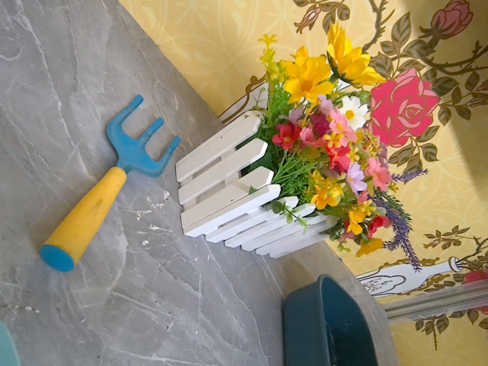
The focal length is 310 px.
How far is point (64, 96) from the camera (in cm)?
28.9
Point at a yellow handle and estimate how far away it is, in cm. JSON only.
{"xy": [66, 245], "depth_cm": 21.4}
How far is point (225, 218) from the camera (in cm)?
32.3
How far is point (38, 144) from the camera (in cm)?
25.2
